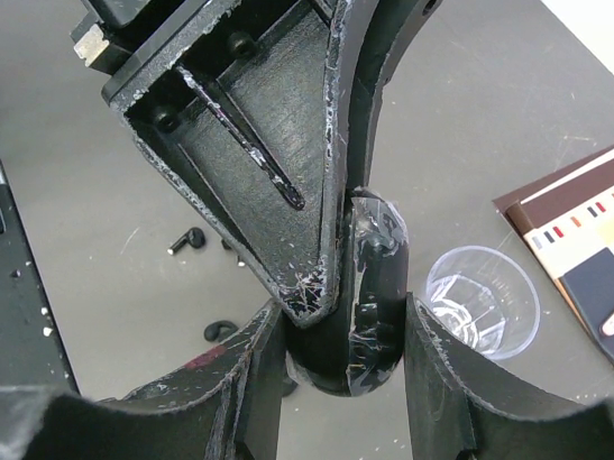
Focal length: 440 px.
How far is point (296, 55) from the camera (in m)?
0.12
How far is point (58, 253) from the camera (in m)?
0.36
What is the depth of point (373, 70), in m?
0.14
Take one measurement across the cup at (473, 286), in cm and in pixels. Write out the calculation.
Actual span ≈ 8.4 cm
Endpoints: (442, 255), (530, 343)
Apparent span = √((530 − 442)² + (343 − 255)²) = 124 px
